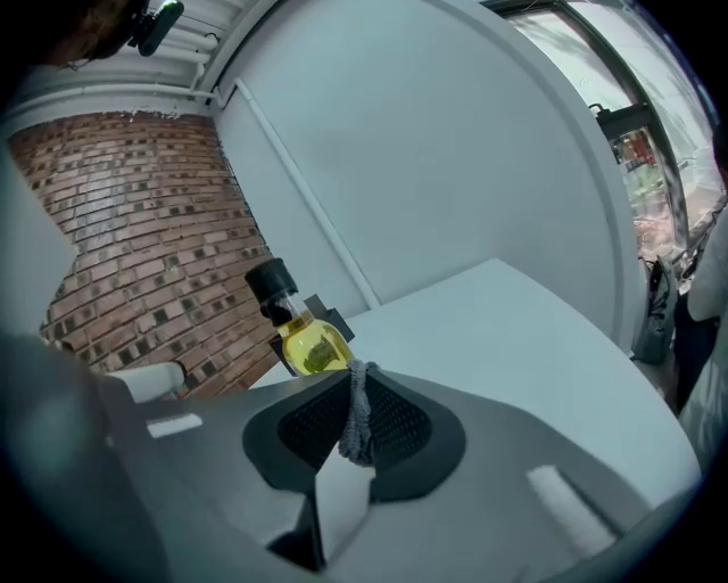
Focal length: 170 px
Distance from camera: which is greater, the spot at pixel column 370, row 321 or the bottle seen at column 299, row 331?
the spot at pixel column 370, row 321
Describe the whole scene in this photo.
A wide fisheye view looks past a gripper holding a gray fabric-like item above a white surface. A bottle of yellow liquid with a black cap stands beyond the gripper, near a white wall and a brick wall. Windows are visible on the right, with part of a person at the edge.
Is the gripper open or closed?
The gripper is closed on a gray fabric-like item.
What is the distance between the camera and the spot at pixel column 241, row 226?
72.0cm
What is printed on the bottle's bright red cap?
The cap is black, not red.
